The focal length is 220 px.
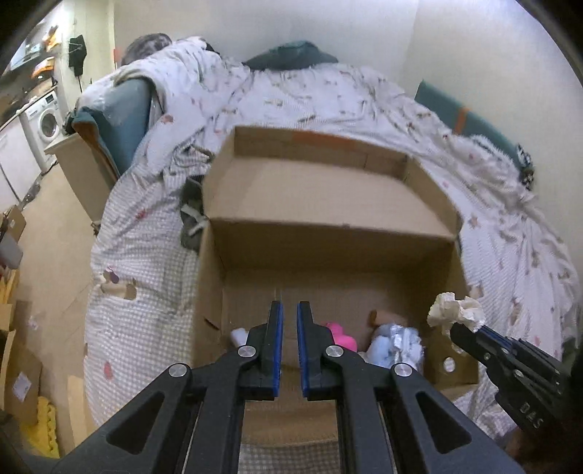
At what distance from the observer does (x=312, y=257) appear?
0.837 feet

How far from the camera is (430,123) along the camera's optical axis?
0.753 m

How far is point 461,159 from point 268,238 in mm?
886

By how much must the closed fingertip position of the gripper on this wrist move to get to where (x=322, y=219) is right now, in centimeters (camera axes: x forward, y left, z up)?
(7.5, -3.2, 6.1)

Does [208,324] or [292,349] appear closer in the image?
[208,324]

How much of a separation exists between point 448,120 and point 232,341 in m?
1.480

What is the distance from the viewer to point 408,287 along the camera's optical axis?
29.9 centimetres

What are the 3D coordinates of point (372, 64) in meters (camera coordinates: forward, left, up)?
(1.141, -0.608, 1.332)

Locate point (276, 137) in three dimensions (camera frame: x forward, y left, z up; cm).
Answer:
(30.8, 1.8, 16.6)

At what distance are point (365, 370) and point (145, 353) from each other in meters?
0.269

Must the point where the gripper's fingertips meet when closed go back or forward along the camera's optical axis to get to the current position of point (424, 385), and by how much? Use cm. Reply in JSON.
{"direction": "back", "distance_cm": 7.7}

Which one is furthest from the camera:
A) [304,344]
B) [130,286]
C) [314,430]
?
[130,286]

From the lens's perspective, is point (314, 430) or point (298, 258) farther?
point (298, 258)

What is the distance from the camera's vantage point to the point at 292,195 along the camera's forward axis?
9.24 inches

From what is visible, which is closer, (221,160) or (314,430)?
(314,430)

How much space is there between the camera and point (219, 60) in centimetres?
86.6

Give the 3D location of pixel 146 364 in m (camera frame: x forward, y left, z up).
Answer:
(0.208, 0.174, -0.142)

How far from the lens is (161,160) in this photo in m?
0.380

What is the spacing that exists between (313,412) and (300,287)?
0.156 meters

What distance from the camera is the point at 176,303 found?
271mm

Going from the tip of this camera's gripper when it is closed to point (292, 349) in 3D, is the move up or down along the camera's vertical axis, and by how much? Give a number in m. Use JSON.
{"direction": "down", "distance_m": 0.081}

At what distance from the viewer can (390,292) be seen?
0.957 ft

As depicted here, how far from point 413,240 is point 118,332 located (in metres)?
0.393

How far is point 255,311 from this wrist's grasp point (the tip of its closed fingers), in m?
0.139

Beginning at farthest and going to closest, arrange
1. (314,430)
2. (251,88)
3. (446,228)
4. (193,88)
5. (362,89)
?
(362,89) → (251,88) → (193,88) → (446,228) → (314,430)

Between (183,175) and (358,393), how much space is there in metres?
0.433

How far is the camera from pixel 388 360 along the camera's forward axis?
0.662 ft
